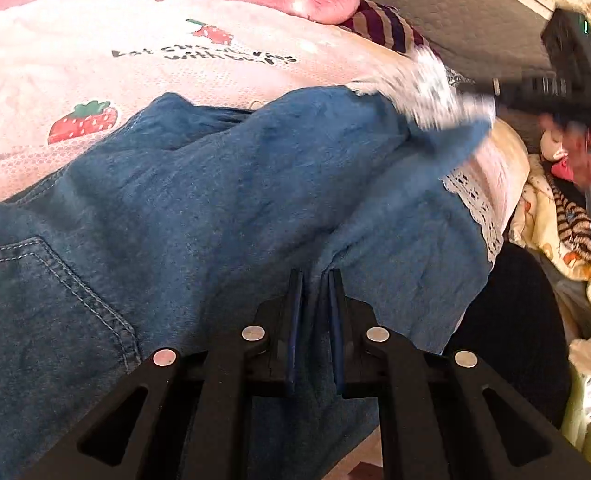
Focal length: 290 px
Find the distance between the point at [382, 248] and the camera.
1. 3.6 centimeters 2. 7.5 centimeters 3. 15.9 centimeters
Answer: 3
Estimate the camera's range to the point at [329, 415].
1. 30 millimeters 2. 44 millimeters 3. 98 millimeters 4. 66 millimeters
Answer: 3
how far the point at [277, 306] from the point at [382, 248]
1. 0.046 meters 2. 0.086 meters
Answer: 2
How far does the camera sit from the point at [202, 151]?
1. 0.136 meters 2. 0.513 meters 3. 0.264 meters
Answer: 1
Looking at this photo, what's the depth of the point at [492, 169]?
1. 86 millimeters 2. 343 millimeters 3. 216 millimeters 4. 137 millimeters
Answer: 2
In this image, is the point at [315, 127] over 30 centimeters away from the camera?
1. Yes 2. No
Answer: 2
